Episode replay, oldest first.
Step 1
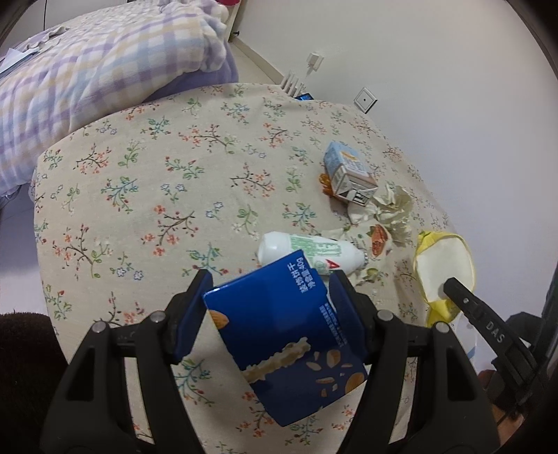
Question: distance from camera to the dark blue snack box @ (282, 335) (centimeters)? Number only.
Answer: 9.0

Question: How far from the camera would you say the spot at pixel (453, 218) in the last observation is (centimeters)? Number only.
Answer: 52.8

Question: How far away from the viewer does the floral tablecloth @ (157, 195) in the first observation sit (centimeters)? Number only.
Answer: 20.5

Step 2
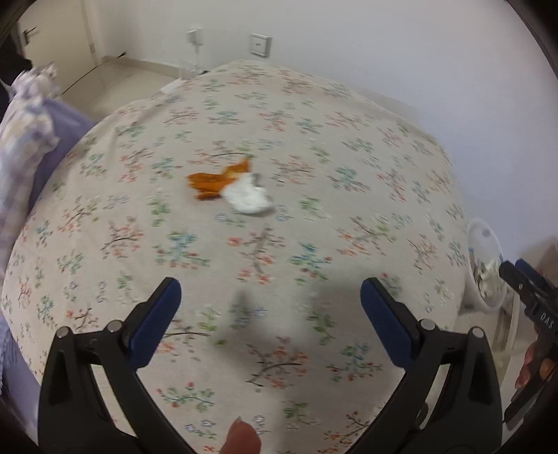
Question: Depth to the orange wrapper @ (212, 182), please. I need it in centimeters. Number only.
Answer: 21.7

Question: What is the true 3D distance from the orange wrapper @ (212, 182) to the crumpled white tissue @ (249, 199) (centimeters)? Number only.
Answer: 4.6

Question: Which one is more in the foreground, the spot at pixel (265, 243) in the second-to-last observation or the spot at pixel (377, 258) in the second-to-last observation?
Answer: spot at pixel (265, 243) in the second-to-last observation

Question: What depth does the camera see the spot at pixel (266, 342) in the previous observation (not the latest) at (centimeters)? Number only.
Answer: 8.8

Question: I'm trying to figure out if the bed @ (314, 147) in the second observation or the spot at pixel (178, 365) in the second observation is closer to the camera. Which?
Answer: spot at pixel (178, 365) in the second observation

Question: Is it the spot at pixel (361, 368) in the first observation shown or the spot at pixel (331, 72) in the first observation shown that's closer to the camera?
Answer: spot at pixel (361, 368) in the first observation shown

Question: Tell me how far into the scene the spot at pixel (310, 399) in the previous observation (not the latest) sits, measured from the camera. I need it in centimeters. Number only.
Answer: 7.9

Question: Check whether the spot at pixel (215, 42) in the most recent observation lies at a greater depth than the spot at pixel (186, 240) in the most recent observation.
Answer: Yes.

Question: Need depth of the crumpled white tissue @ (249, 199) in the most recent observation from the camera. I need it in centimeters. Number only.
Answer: 20.6

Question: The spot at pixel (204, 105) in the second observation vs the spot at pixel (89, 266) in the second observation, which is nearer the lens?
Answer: spot at pixel (89, 266) in the second observation

